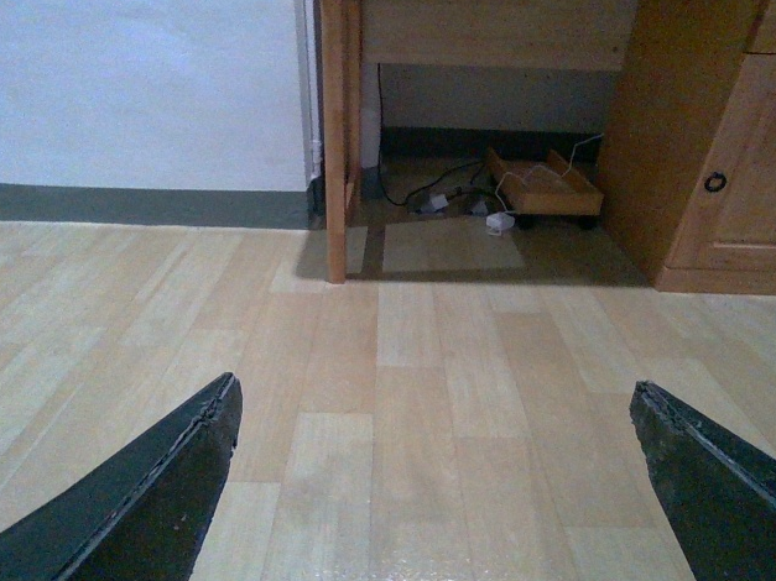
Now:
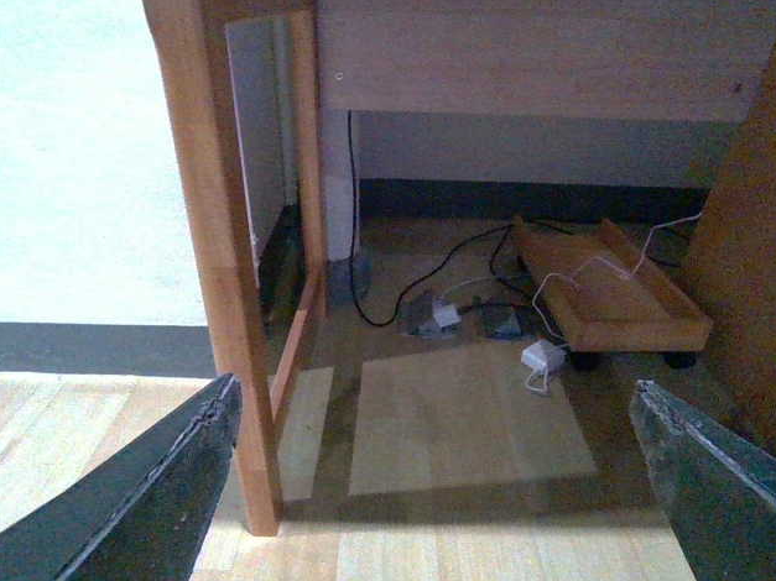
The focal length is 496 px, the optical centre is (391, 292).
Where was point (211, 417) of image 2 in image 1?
on the gripper
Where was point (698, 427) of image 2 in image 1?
on the gripper
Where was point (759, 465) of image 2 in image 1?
on the gripper
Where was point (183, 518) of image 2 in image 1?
on the gripper
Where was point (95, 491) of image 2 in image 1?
on the gripper
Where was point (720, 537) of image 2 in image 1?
on the gripper
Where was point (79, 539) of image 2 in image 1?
on the gripper
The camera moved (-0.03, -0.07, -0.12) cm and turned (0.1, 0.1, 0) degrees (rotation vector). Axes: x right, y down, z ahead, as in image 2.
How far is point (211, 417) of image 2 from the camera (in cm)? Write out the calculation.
In image 1: it moves with the camera, so can't triangulate
Depth by eye ≈ 8.6 cm
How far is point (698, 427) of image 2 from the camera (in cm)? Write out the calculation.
In image 1: it moves with the camera, so can't triangulate
Depth by eye ≈ 8.4 cm
